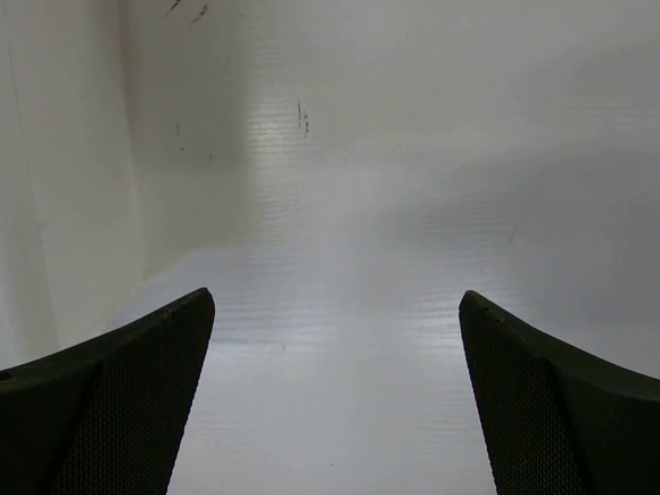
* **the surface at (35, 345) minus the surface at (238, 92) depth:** -8.9 cm
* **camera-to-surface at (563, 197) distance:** 23.7 cm
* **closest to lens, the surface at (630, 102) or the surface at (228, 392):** The surface at (630, 102)
